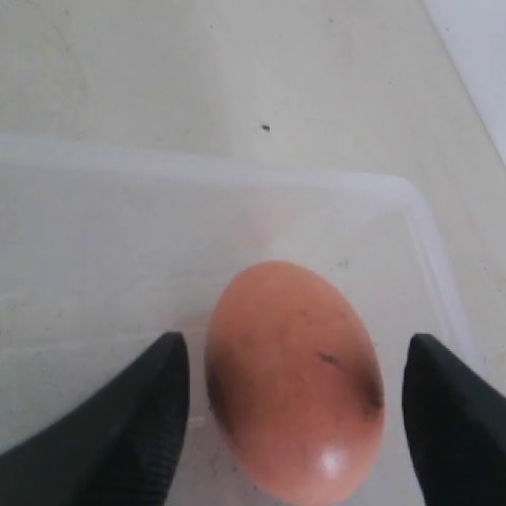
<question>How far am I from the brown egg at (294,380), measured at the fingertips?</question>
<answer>Estimated at 1.4 centimetres.</answer>
